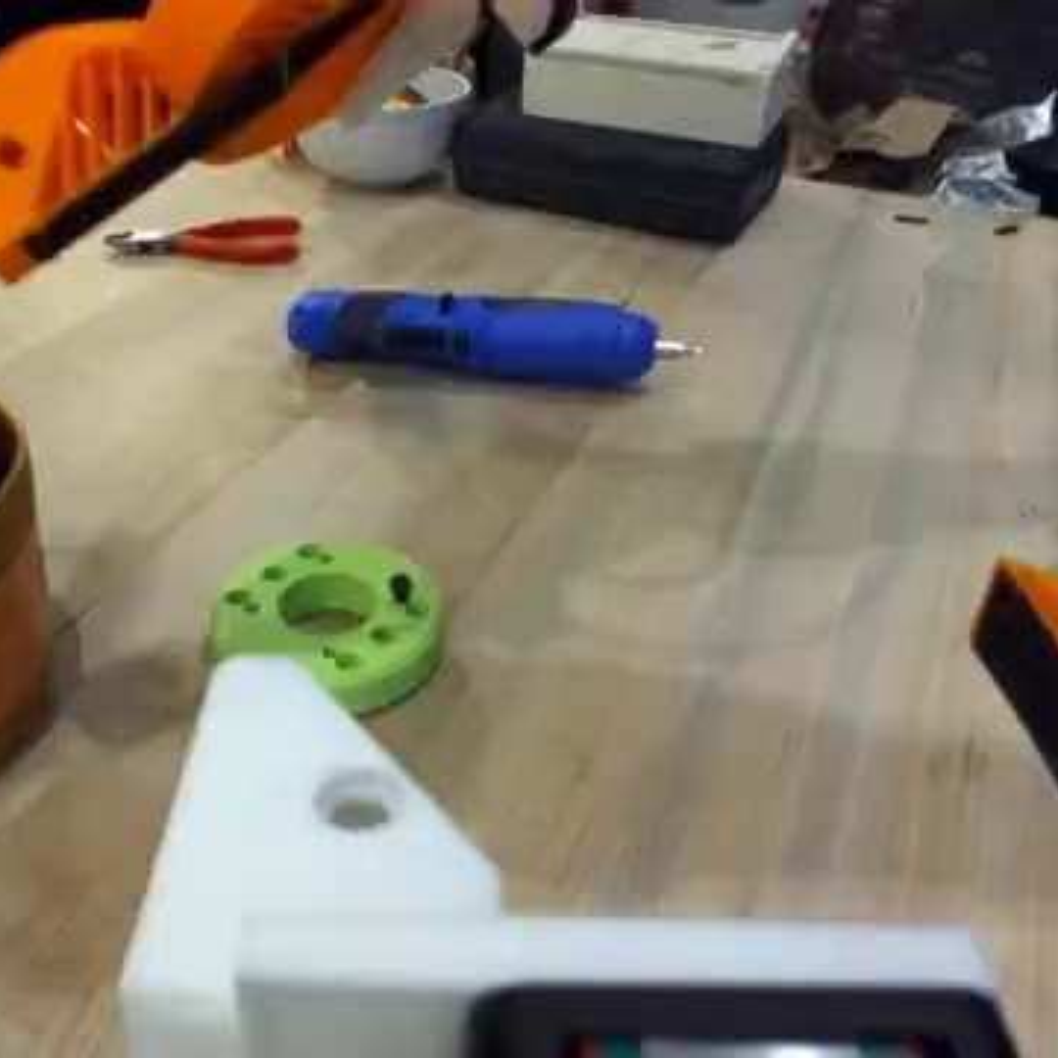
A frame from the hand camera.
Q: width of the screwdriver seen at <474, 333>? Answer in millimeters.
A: Around 46 millimeters
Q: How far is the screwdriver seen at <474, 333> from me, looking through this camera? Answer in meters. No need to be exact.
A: Around 0.58 meters
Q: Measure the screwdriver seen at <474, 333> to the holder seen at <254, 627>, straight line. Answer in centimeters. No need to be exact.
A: Around 25 centimeters
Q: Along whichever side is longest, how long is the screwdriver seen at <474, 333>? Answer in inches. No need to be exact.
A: Around 9 inches
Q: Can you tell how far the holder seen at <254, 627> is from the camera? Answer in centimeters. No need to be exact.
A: Around 40 centimeters
